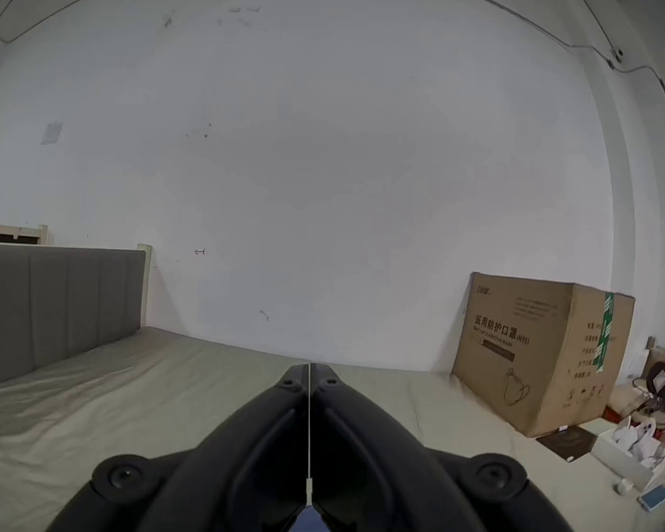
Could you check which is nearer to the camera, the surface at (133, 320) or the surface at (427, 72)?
The surface at (133, 320)

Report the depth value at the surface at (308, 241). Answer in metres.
1.115 meters

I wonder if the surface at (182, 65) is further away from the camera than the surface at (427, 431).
Yep

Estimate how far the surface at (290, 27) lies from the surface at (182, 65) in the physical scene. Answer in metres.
0.634 meters

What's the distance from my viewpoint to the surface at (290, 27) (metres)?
1.077 meters

